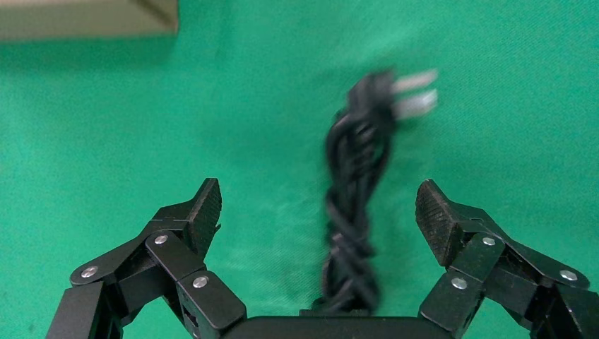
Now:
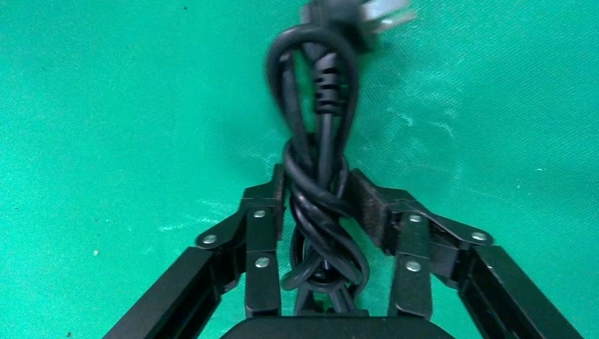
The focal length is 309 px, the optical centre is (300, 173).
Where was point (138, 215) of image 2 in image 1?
hidden
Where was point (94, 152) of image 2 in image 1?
[146, 200]
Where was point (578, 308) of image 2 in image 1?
hidden
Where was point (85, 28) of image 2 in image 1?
[145, 105]
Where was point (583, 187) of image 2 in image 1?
[535, 216]
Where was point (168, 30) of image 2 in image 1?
[208, 105]
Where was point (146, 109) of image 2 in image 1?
[190, 165]
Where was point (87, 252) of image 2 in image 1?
hidden
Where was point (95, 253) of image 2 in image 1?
hidden
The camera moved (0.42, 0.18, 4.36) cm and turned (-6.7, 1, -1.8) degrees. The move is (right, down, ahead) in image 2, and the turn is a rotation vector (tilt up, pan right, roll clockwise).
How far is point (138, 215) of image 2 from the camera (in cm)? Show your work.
Match in image 1: hidden, so can't triangulate
Estimated depth ≈ 18.1 cm
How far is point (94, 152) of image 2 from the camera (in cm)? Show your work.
Match in image 1: (146, 200)
Lens distortion: small
With the camera's turn undone = (146, 200) rotated by (6.7, -1, 1.8) degrees = (139, 159)
Shift in x = 139 - 94 = 45 px
Pixels from centre = 139 - 300 = -161 px
Depth = (focal length × move right - pixels from centre × move ahead) / shift = (309 × 0.42 - (-161) × 4.36) / 45 = (129.78 - (-701.96)) / 45 = 831.74 / 45 = 18.5 cm
